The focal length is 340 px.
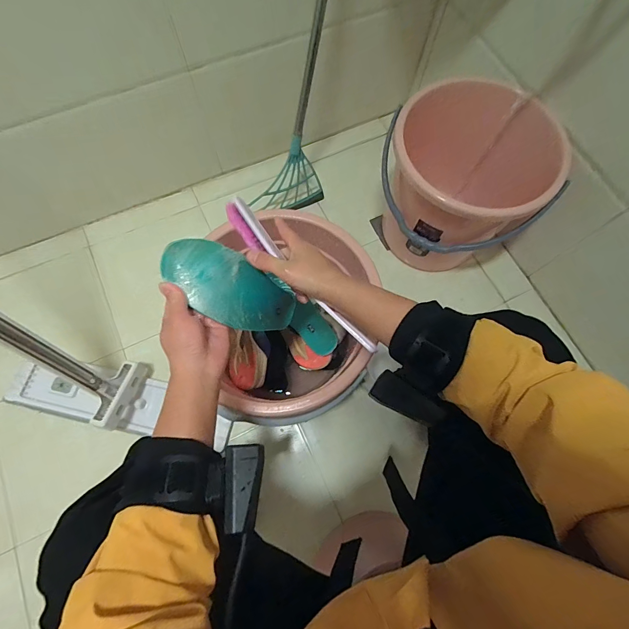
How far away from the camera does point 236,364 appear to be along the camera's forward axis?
0.65m

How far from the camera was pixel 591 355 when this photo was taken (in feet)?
2.45

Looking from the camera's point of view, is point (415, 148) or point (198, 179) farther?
point (198, 179)

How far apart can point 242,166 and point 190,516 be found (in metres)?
0.87

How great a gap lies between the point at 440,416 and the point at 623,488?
0.454 feet

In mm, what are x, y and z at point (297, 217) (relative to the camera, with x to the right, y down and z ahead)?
(-29, -161, 570)

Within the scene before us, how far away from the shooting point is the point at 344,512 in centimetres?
69.8

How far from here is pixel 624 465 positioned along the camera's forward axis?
200 millimetres

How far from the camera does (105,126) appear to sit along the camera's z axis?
0.71 m

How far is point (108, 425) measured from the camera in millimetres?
670

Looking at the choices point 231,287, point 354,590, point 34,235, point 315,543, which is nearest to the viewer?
point 354,590

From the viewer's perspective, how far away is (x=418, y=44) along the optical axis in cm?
82.0

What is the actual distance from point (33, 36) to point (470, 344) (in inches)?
31.69

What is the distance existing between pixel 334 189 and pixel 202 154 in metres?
0.34

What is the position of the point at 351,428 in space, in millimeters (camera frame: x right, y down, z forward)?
(81, 247, 748)

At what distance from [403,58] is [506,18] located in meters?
0.27

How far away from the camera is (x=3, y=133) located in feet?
2.08

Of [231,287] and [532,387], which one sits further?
[231,287]

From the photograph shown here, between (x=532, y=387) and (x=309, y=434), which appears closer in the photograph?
(x=532, y=387)

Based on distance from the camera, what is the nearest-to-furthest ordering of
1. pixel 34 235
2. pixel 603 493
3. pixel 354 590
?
1. pixel 603 493
2. pixel 354 590
3. pixel 34 235

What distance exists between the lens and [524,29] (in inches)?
24.00

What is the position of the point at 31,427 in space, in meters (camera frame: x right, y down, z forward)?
(-0.608, 0.243, 0.739)

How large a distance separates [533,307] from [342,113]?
70.6 centimetres
